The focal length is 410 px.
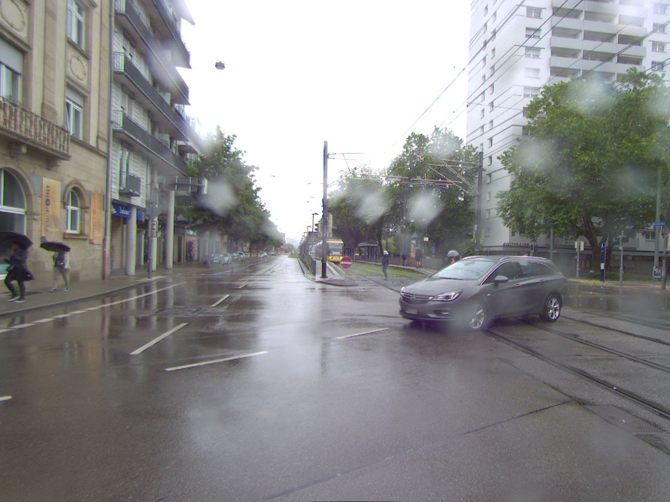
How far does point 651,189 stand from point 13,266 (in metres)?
43.2

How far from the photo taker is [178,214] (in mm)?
46503

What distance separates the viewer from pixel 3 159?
13318mm

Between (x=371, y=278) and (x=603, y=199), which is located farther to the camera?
(x=603, y=199)

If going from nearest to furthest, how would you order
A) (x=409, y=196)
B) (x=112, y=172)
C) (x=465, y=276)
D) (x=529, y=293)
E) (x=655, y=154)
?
(x=465, y=276)
(x=529, y=293)
(x=112, y=172)
(x=655, y=154)
(x=409, y=196)

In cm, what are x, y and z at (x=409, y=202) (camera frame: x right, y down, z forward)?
(1160, -728, 6336)

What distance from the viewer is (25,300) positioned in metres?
11.9

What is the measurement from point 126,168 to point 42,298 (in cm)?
1263

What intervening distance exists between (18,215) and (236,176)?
2710 cm

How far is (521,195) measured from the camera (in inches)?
1851

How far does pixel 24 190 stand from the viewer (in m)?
14.5

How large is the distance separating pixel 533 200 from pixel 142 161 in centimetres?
3741

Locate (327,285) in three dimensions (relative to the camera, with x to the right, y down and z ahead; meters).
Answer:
(-0.33, 1.58, 19.82)

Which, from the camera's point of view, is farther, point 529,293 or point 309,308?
point 309,308

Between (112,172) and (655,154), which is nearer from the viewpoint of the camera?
(112,172)

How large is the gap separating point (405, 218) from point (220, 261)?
41.0 metres

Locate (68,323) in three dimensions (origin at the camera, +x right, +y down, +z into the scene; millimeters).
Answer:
(-10650, 2800, 17086)

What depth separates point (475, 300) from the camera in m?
8.08

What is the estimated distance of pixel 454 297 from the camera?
26.2 feet

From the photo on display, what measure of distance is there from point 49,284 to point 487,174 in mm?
62622

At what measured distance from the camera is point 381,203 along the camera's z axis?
67147 millimetres

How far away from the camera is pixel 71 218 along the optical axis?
18.1 m

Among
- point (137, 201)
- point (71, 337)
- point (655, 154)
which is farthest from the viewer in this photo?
point (655, 154)
